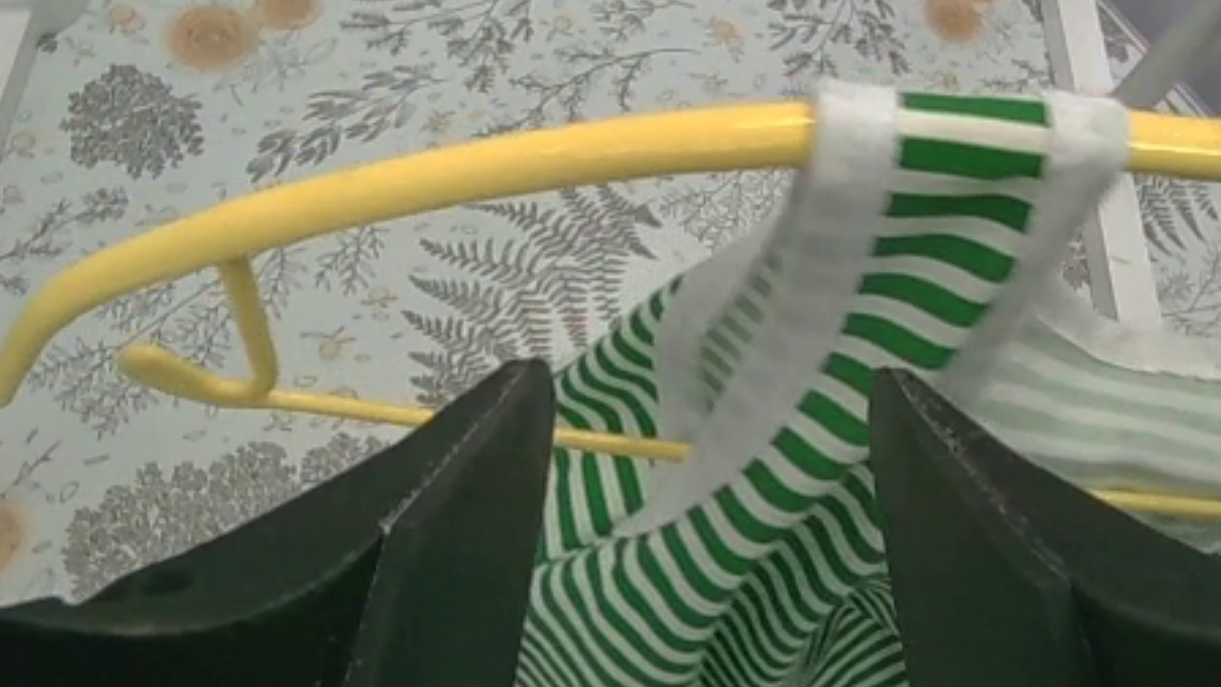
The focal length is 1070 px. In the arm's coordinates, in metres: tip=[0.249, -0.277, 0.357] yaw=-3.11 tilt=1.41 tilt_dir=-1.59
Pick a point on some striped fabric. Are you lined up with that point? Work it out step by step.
Striped fabric: at (729, 573)
Going straight down, the gripper lands at: (557, 579)
Offset right in the image ≈ 0.028 m
Offset up in the image ≈ -0.006 m
Image right, in the arm's axes = (cos(yaw), sin(yaw)) = (cos(-3.11), sin(-3.11)) = (-1.000, -0.032)
Image up, in the arm's axes = (-sin(yaw), cos(yaw)) = (0.032, -1.000)
Move = offset right × image right + offset up × image up = 0.028 × (-1.000, -0.032) + (-0.006) × (0.032, -1.000) = (-0.028, 0.005) m
New position = tip + move = (0.249, -0.277) + (-0.028, 0.005) = (0.221, -0.272) m
Distance to move = √((-0.028)² + 0.005²) = 0.028 m
Lined up (within 0.02 m)? 0.028 ≥ 0.02, so no
